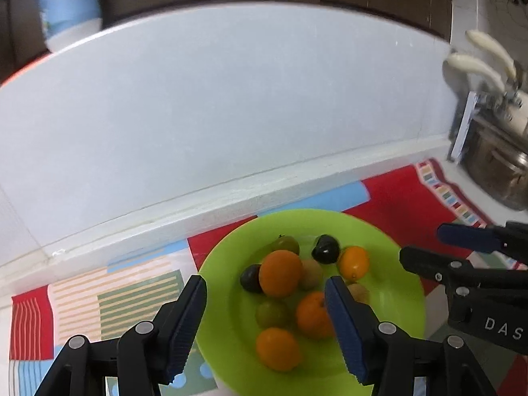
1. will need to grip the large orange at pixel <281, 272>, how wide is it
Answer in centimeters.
3.5 cm.
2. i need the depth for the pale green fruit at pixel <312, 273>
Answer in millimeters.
214 mm.
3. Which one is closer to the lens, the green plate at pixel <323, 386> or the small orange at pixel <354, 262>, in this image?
The green plate.
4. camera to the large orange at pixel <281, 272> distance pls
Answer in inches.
7.6 in.
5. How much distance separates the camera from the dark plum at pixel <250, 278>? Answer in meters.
0.213 m.
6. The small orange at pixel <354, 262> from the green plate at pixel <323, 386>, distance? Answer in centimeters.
11.3 cm.
